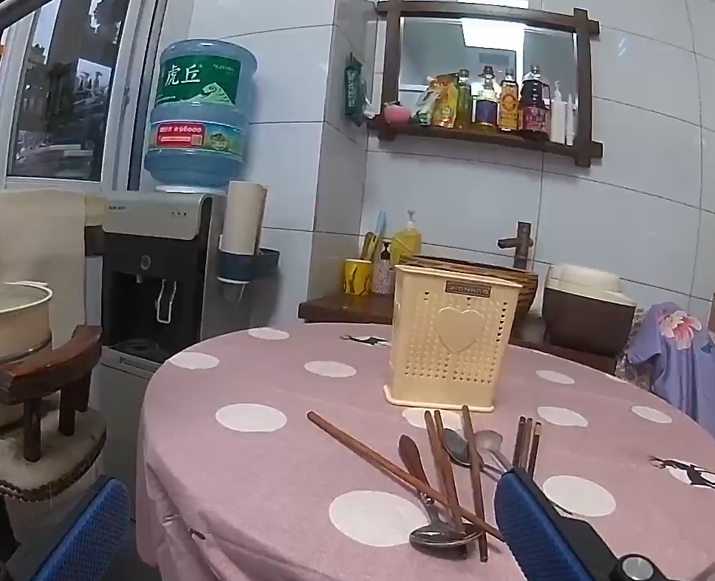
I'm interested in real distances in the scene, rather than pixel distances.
The distance separating the spot at pixel <217, 441> and the spot at pixel <685, 489> is roughly 0.467 m.
Of the spot at pixel <228, 380> and the spot at pixel <337, 337>, the more distant from the viewpoint is the spot at pixel <337, 337>.
Taking the spot at pixel <217, 441> as the reference, the spot at pixel <570, 118> is farther away by 0.902 m.
The depth of the spot at pixel <371, 12> is 1.385 m.
By my estimate, the spot at pixel <284, 255> is 1.206 m from the camera.
The spot at pixel <685, 489> lies at roughly 0.340 m from the camera.
A string stretched from the spot at pixel <570, 118> to the spot at pixel <337, 337> would measure 1.072 m.
Straight-line distance, the spot at pixel <371, 12> to the spot at pixel <228, 380>: 1.414 m.
